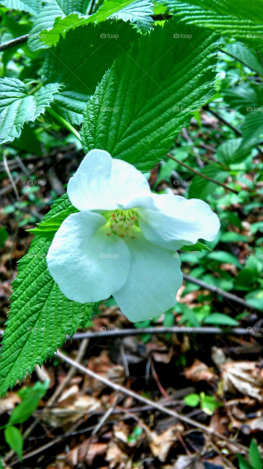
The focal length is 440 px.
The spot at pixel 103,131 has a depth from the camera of 12 centimetres.
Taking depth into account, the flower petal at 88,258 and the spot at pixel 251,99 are 13 centimetres apart.
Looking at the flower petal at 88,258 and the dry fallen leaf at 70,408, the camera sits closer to the flower petal.
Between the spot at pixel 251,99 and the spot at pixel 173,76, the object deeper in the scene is the spot at pixel 251,99.
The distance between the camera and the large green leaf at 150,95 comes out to 12 centimetres.
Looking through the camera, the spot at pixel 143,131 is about 12 centimetres away.
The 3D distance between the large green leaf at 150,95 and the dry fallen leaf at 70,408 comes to 24 centimetres.
